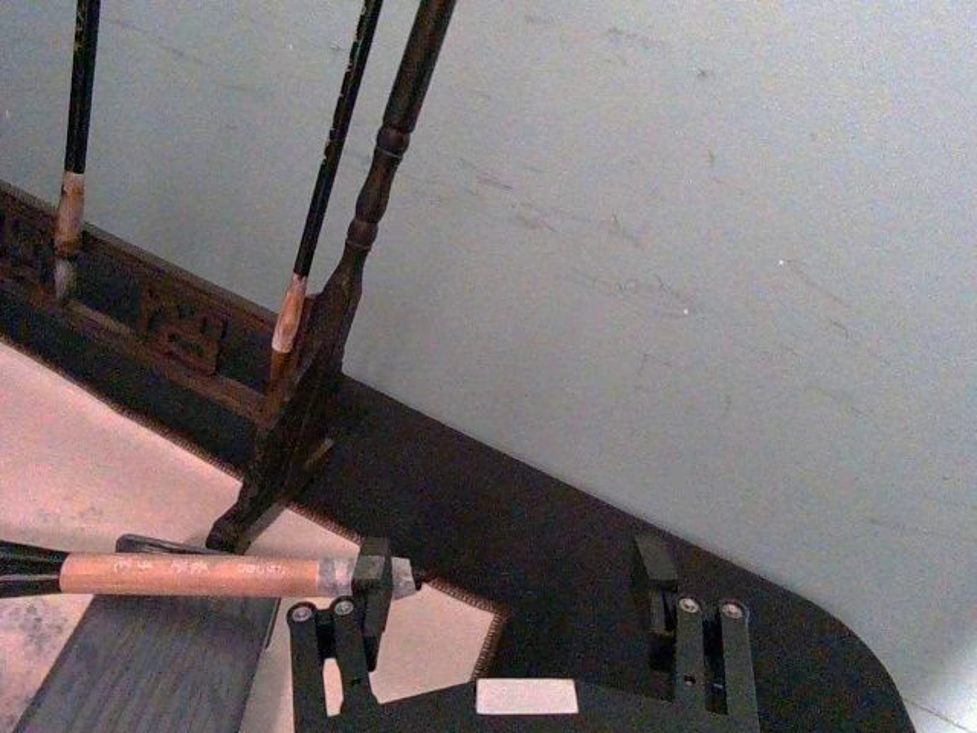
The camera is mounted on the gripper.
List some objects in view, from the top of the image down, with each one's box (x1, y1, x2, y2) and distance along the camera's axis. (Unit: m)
dark wooden brush stand: [208, 0, 455, 551]; 0.283 m
wooden handle brush: [53, 0, 99, 304]; 0.282 m
wooden handle brush: [270, 0, 383, 383]; 0.270 m
beige felt mat: [0, 342, 502, 733]; 0.297 m
wooden handle brush: [0, 541, 421, 599]; 0.192 m
dark grey wooden block: [15, 596, 278, 733]; 0.187 m

